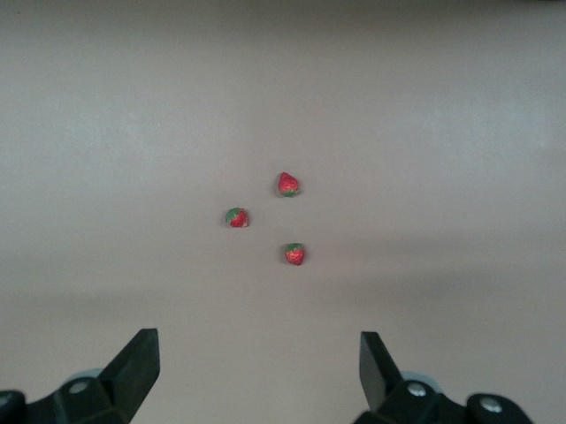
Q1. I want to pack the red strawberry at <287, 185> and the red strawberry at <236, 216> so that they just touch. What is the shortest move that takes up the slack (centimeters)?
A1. 6.3 centimeters

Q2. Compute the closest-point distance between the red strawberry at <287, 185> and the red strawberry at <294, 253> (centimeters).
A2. 7.4 centimeters

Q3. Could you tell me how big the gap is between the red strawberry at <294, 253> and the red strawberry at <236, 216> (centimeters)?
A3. 7.2 centimeters

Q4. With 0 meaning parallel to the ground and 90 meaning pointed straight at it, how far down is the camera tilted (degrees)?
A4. 83 degrees

